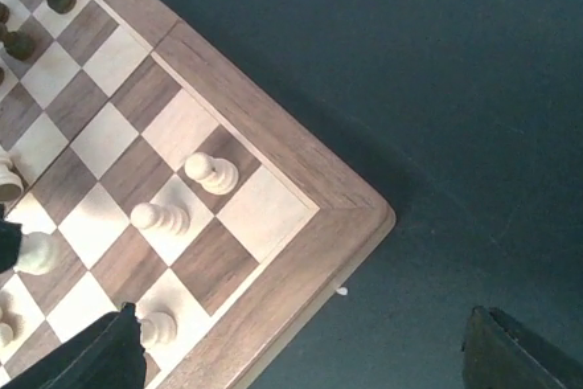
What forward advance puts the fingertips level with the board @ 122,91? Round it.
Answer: 18cm
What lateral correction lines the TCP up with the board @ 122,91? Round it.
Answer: left by 9cm
